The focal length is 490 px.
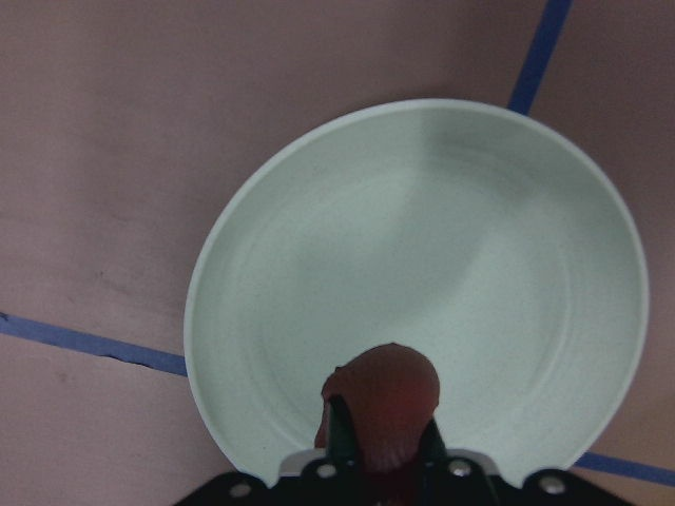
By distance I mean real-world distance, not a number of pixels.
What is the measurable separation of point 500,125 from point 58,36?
171mm

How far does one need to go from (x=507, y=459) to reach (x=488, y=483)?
0.489 ft

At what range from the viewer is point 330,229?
0.691ft

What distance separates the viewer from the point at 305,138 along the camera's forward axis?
178mm

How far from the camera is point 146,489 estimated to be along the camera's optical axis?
0.248 metres

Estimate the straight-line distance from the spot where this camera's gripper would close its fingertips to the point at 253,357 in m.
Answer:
0.082

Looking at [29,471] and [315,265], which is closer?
[315,265]

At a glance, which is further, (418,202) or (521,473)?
(521,473)

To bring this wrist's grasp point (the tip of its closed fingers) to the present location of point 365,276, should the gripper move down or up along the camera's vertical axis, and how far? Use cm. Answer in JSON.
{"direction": "up", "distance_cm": 4.8}

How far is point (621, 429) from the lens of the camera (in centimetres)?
25.9

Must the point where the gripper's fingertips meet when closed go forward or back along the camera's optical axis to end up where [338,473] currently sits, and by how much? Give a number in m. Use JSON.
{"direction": "back", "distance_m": 0.048}

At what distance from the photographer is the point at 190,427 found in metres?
0.239

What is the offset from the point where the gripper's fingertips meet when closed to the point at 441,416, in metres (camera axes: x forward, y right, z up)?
(0.084, 0.038, -0.023)

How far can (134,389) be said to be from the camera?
0.231m

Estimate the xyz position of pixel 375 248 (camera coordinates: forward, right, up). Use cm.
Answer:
(21.6, 1.6, 0.3)

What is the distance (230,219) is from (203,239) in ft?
0.110

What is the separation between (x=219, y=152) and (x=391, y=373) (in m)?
0.116

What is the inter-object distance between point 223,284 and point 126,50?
99 millimetres

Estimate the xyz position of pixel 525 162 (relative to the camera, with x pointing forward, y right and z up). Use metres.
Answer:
(0.198, 0.075, 0.037)

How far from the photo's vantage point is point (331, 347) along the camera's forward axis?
8.99 inches

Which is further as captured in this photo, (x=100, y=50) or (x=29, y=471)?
(x=29, y=471)

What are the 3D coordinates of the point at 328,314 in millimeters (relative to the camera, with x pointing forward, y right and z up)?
(223, -5, -27)

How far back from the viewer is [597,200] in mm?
198

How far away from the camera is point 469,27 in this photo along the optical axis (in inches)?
7.70

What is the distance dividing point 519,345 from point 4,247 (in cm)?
23.5
